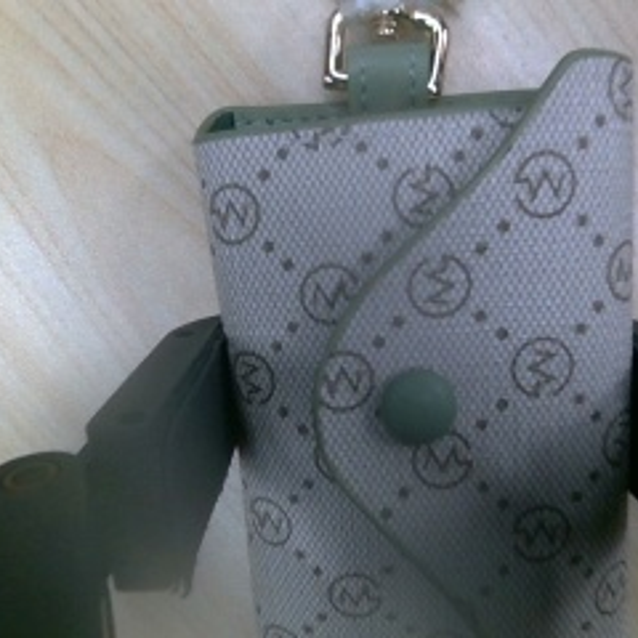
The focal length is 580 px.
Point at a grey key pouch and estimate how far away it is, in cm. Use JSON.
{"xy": [421, 386], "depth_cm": 6.7}
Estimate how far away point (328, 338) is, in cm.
7.2
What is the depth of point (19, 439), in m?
0.115
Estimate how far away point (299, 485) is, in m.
0.077
